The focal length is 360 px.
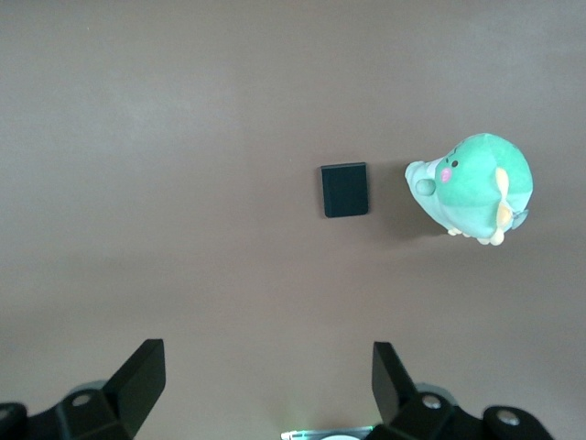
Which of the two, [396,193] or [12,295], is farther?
[12,295]

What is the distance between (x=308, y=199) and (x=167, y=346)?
1.255 ft

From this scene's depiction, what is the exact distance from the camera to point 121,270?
2.061ft

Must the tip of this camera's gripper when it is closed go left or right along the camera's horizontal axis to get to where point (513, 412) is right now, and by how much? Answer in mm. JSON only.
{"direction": "right", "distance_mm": 71}

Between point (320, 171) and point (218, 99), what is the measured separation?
197 millimetres

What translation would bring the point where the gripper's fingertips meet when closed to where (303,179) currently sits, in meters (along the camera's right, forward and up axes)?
(0.024, 0.415, 0.129)

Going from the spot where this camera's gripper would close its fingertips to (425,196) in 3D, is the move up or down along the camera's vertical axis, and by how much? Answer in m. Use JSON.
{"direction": "up", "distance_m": 0.095}

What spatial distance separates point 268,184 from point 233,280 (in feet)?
0.591

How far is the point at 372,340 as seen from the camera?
0.637 m

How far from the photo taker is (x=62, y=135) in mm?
581

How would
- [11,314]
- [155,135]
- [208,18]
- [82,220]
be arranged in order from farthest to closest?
1. [11,314]
2. [82,220]
3. [155,135]
4. [208,18]

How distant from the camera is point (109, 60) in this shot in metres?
0.552

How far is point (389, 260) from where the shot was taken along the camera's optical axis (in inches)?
23.69

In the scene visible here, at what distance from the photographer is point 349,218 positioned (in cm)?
58.9

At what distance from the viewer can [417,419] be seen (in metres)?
0.098

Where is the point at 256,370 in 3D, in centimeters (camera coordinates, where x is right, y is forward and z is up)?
(-7.2, 66.1, -27.9)

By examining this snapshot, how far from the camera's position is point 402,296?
61.5cm

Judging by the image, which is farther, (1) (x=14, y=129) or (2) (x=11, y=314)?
(2) (x=11, y=314)

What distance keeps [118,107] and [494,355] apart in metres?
0.773

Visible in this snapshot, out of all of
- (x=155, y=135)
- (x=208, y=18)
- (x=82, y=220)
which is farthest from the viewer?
(x=82, y=220)

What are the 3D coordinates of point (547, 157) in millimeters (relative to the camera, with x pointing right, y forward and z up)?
(396, 552, 101)

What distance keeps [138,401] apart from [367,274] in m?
0.517

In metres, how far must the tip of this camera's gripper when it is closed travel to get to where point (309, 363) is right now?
0.530

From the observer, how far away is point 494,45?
1.709 feet

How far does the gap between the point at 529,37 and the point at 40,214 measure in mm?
836

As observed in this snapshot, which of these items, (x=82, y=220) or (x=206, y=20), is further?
(x=82, y=220)

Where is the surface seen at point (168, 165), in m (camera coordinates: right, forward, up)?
(-0.209, 0.584, 0.092)
